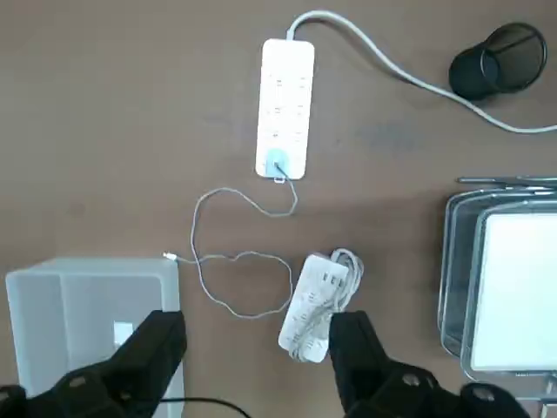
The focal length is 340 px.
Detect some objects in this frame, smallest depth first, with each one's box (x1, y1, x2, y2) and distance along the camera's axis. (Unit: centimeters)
1. clear plastic container: [460, 196, 557, 401], 45.0 cm
2. black mesh cup: [449, 23, 547, 101], 49.9 cm
3. white power strip: [256, 39, 314, 179], 52.3 cm
4. clear plastic container: [438, 188, 555, 357], 53.4 cm
5. white charging cable: [289, 248, 364, 362], 56.5 cm
6. white power strip: [278, 248, 364, 362], 57.0 cm
7. clear plastic container: [6, 259, 184, 418], 62.4 cm

